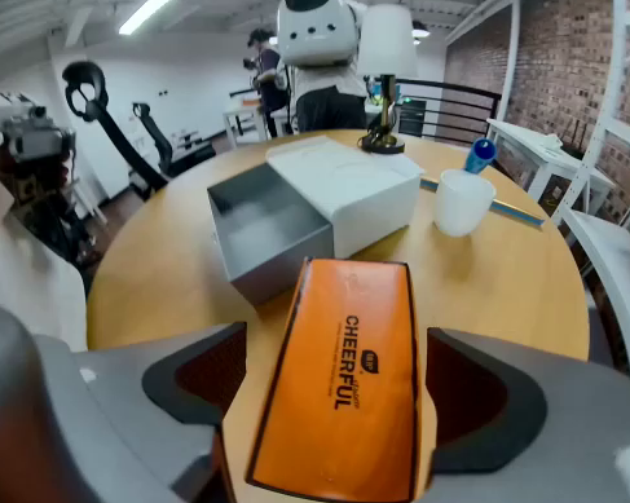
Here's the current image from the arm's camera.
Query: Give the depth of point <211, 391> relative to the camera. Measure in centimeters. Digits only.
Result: 7.5
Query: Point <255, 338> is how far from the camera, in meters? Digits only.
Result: 0.202
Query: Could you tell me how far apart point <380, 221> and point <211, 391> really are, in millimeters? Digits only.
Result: 238
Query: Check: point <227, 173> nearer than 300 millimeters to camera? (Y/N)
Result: N
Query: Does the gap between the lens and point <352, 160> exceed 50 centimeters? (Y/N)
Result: N
